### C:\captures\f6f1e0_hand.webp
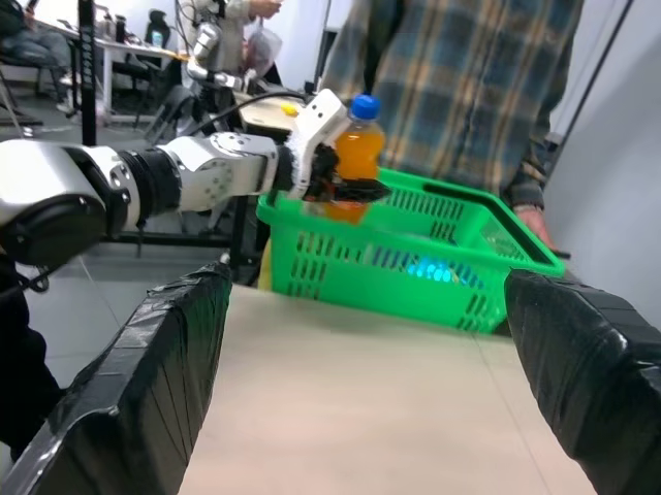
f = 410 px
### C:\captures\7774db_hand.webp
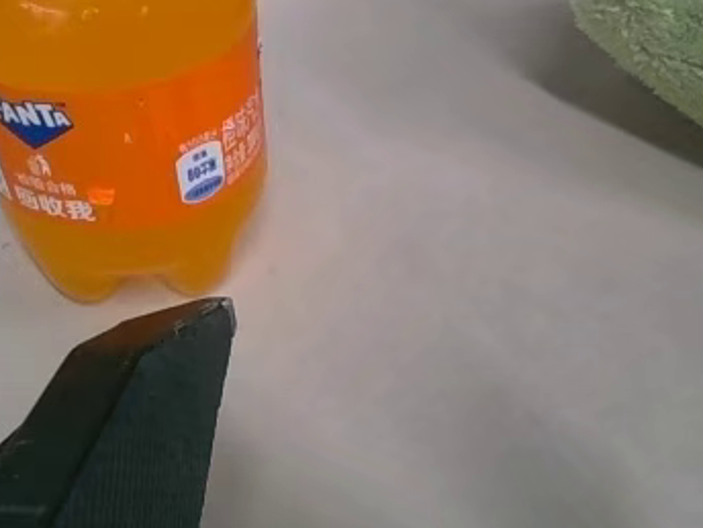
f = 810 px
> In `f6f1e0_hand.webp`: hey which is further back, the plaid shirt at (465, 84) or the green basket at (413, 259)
The plaid shirt is further away.
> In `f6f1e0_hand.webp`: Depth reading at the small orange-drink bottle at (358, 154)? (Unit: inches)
Its depth is about 17.6 inches.
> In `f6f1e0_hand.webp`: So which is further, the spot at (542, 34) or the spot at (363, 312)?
The spot at (542, 34) is the more distant one.
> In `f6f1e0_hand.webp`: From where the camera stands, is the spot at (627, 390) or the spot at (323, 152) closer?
It looks like the spot at (627, 390) is nearer.
